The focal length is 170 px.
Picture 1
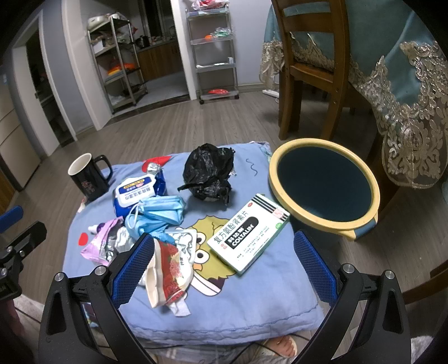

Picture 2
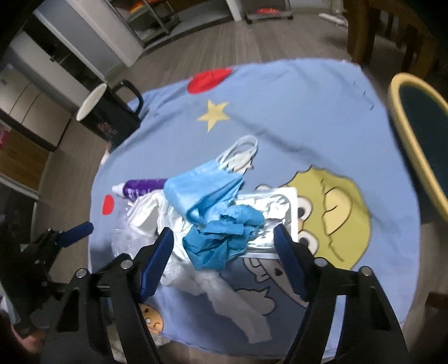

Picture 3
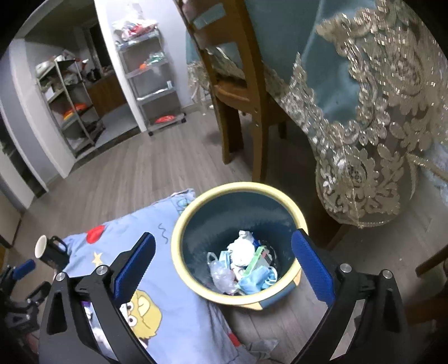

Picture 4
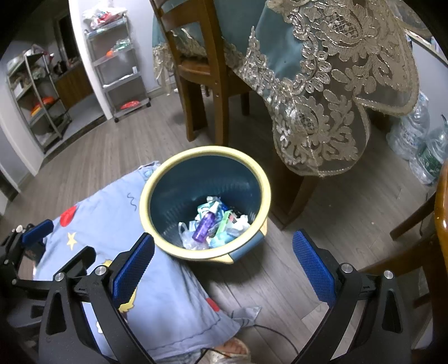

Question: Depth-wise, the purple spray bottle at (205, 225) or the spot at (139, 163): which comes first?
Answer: The purple spray bottle at (205, 225).

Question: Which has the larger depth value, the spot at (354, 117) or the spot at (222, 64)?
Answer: The spot at (222, 64).

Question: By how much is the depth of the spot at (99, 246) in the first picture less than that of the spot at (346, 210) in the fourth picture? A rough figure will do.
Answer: 34 centimetres.

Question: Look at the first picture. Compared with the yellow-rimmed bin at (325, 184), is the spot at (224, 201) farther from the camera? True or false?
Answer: False.

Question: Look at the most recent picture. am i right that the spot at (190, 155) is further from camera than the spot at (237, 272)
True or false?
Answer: False.

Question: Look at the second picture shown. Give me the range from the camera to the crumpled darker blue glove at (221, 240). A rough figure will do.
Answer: 13 centimetres.

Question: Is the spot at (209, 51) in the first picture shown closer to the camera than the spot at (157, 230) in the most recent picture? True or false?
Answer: False.

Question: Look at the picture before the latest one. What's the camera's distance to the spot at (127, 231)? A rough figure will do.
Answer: 39 centimetres.

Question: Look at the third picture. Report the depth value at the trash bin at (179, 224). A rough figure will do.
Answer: 34 centimetres.

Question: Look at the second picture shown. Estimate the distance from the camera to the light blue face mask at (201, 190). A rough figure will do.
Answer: 15 centimetres.

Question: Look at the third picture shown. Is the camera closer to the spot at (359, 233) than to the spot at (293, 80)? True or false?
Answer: False.

